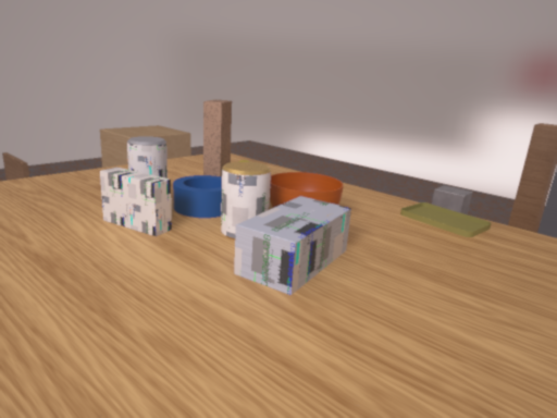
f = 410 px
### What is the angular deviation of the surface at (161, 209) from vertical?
approximately 0 deg

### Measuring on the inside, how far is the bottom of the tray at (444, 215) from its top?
approximately 0.9cm

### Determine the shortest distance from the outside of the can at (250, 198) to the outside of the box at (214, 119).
approximately 23.0cm

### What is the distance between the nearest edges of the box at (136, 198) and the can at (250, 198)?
approximately 7.8cm

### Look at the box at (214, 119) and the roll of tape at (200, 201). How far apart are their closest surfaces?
approximately 8.9cm

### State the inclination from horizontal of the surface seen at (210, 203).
approximately 90 deg

